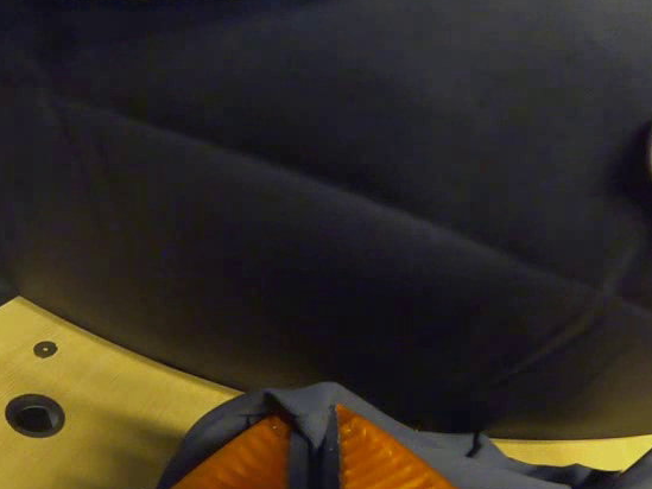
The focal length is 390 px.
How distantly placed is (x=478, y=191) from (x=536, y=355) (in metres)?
0.140

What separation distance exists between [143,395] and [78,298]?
121 mm

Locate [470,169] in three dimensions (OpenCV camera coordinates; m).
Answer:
(0.059, -0.035, 0.145)

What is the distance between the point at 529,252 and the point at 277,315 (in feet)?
0.468

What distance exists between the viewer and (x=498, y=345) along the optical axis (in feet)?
0.675

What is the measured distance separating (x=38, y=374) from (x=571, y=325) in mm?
432

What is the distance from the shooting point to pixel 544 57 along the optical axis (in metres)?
0.113

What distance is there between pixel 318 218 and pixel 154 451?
25.8cm

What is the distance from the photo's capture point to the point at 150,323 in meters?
0.254

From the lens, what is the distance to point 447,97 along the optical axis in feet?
0.426

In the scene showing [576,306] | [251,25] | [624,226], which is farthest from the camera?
[576,306]

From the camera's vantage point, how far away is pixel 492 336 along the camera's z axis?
20.1 cm

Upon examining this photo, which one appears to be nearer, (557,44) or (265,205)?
(557,44)

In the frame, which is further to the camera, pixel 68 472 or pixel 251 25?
pixel 68 472

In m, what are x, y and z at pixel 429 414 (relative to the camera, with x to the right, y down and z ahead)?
(0.084, 0.156, 0.271)

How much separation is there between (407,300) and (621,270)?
4.84 inches

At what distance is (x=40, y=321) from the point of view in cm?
32.8

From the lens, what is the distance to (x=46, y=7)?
0.373 ft

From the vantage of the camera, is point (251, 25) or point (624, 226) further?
point (624, 226)

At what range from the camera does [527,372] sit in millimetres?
220

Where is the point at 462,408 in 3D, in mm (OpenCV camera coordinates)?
(108, 146, 259)

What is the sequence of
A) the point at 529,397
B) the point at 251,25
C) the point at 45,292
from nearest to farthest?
the point at 251,25 < the point at 529,397 < the point at 45,292

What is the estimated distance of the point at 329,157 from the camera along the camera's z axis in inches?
5.93
